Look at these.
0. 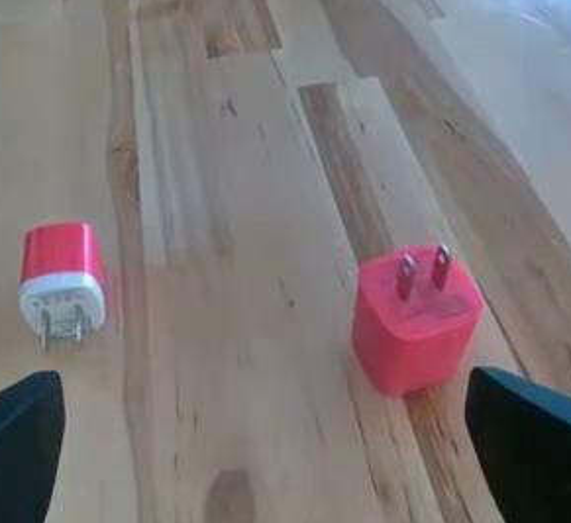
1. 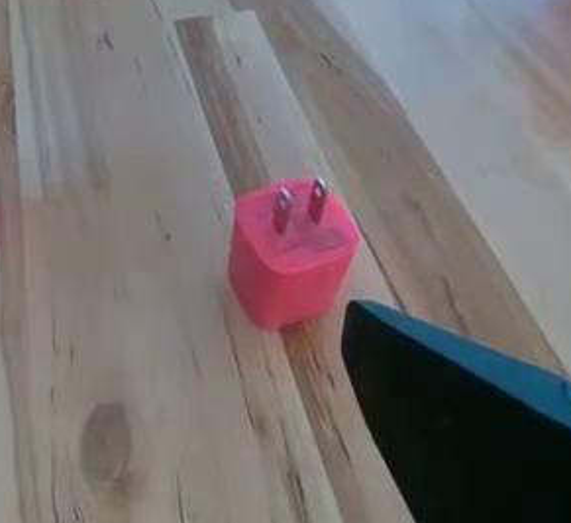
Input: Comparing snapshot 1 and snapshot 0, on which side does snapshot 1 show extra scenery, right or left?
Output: right
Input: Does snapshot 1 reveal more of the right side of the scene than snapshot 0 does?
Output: yes
